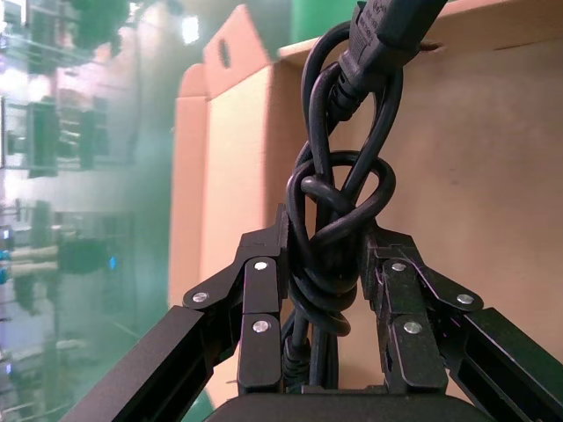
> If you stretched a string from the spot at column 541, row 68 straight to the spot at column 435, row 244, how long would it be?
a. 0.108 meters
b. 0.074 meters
a. 0.108 meters
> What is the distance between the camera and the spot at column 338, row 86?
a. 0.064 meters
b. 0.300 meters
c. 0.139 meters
c. 0.139 meters
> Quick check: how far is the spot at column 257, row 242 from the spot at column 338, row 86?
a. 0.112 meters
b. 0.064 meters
b. 0.064 meters
